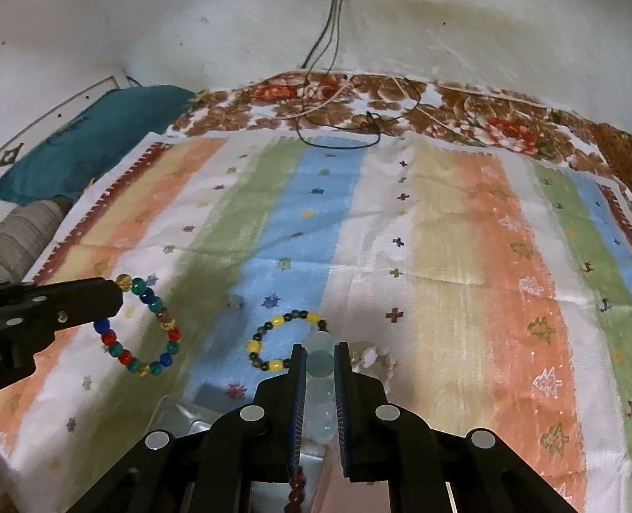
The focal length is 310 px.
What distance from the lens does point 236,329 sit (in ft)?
1.089

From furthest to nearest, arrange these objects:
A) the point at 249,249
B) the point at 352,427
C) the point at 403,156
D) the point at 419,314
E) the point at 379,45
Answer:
1. the point at 379,45
2. the point at 403,156
3. the point at 249,249
4. the point at 419,314
5. the point at 352,427

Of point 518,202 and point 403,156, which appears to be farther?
point 403,156

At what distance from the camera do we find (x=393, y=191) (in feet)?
1.609

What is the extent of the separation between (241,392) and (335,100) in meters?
0.785

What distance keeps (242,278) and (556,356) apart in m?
0.400

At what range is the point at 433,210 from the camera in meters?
0.450

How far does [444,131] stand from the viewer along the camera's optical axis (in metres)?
0.655

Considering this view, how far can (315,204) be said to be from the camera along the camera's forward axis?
483 mm

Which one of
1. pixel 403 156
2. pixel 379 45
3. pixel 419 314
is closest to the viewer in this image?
pixel 419 314

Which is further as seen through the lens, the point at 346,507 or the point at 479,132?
the point at 479,132

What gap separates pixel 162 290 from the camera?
0.380 meters

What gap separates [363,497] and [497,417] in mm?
146

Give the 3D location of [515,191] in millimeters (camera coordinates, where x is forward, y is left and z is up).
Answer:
(486, -374, 130)

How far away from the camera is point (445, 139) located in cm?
63.8

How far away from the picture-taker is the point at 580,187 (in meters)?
0.494

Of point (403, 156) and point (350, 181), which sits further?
point (403, 156)

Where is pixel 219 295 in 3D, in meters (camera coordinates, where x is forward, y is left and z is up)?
(0.369, 0.121, -0.047)

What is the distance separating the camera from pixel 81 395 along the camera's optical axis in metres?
0.260

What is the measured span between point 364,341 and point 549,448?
0.231m

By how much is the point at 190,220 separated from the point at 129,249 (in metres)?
0.116

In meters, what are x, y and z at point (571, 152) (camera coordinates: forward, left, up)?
(0.567, -0.661, 0.291)

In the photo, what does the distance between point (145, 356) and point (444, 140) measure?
2.322ft
